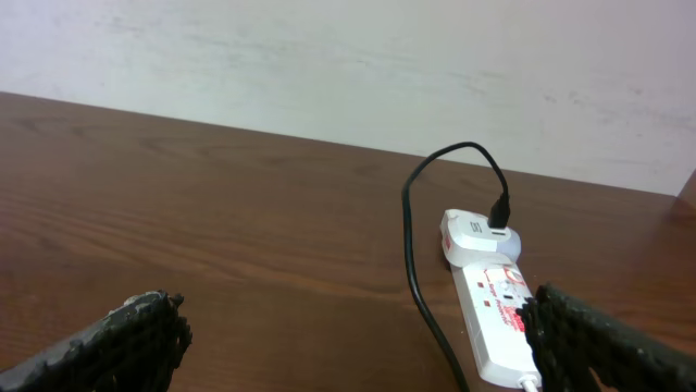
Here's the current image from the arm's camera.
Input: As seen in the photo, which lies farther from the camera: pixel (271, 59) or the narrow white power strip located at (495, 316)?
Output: pixel (271, 59)
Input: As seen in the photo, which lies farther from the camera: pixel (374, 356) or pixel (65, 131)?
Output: pixel (65, 131)
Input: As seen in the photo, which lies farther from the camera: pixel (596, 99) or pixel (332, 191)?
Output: pixel (596, 99)
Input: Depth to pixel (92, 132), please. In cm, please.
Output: approximately 54.5 centimeters
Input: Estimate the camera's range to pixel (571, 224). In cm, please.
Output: approximately 49.5 centimeters
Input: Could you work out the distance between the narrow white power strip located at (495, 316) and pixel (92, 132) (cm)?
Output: approximately 61.0 centimeters
